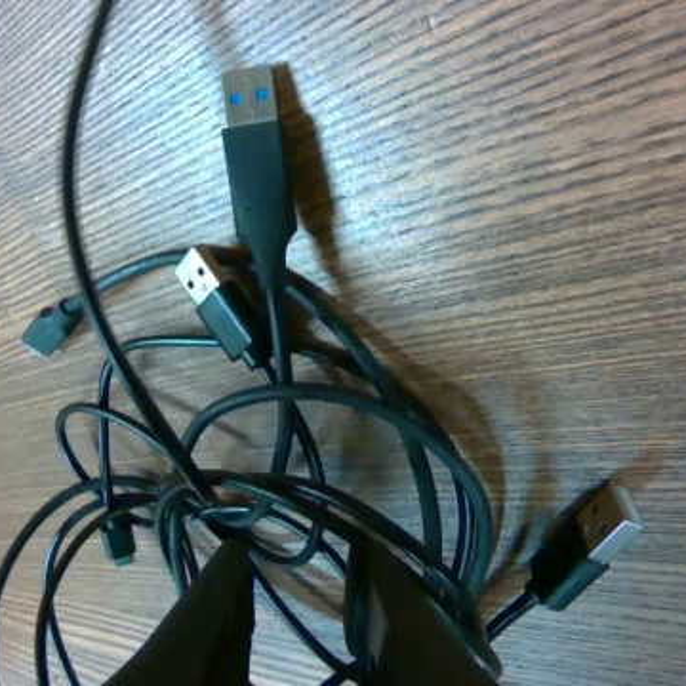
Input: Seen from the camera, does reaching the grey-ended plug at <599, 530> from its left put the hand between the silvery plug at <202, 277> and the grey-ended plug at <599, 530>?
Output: Yes
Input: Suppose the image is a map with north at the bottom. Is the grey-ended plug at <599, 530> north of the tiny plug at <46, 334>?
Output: Yes
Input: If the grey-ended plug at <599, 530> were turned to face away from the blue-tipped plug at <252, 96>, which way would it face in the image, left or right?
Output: Right
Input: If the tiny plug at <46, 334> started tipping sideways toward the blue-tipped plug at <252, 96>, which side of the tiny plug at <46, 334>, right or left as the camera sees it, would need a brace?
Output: Right
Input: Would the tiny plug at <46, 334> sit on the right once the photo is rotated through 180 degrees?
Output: Yes
